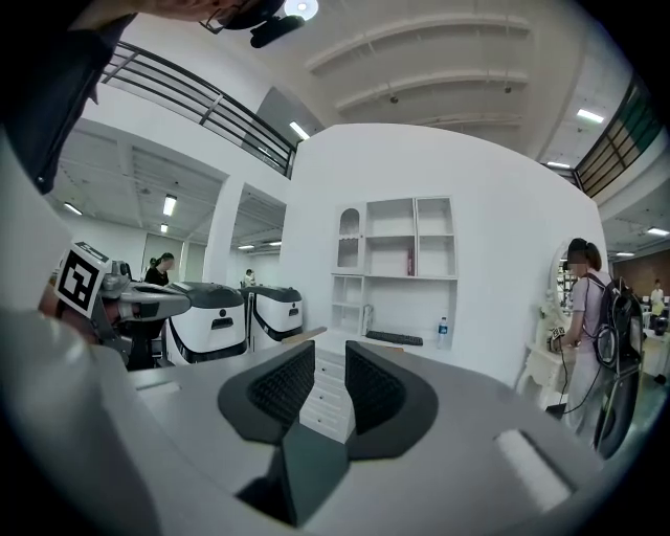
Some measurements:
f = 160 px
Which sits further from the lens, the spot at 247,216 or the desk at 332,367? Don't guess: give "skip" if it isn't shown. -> spot at 247,216
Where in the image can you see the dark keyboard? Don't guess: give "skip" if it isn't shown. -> 394,337
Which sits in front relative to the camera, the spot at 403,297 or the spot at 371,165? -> spot at 403,297
